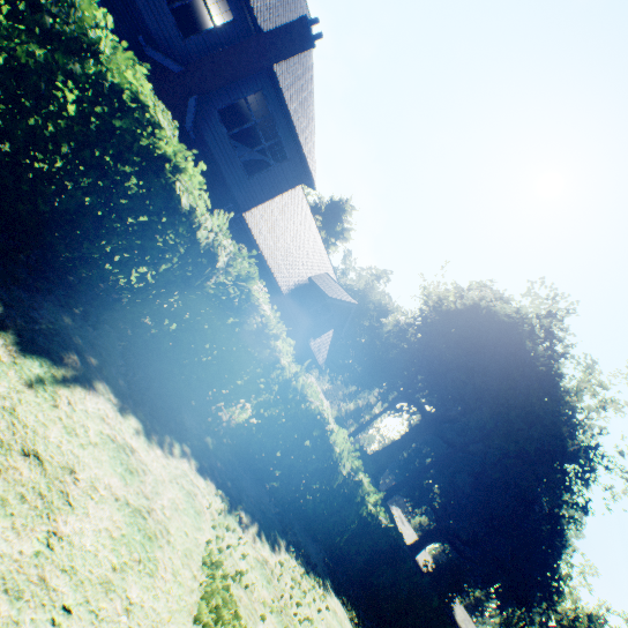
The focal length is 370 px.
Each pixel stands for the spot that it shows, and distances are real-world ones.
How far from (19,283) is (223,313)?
3107 millimetres

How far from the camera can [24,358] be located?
12.8ft

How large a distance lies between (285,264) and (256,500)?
12514mm

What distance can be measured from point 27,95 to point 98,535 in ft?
15.9

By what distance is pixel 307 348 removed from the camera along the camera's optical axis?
20.7 meters

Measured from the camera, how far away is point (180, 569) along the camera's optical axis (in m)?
4.19

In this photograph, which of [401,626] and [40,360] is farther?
[401,626]

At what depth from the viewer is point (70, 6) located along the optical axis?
409 centimetres

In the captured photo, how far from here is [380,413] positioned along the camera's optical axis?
44466mm

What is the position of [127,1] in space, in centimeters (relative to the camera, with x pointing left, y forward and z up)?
(573, 1133, 966)

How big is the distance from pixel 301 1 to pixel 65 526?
69.9ft

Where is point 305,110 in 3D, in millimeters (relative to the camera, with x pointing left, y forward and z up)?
(352, 15945, 9018)

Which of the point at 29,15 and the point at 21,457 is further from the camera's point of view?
the point at 29,15

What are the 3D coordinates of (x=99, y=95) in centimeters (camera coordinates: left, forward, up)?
(269, 471, 277)

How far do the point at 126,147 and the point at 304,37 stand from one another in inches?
444

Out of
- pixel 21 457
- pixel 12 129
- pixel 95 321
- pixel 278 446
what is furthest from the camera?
pixel 278 446

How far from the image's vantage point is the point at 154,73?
12.0m

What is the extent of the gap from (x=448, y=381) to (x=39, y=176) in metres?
44.5

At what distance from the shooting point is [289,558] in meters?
7.81

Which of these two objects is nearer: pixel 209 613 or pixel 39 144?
pixel 209 613

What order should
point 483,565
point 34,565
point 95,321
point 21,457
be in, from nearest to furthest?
point 34,565
point 21,457
point 95,321
point 483,565

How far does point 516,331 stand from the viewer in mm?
40066

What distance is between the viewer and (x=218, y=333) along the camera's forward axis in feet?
23.0
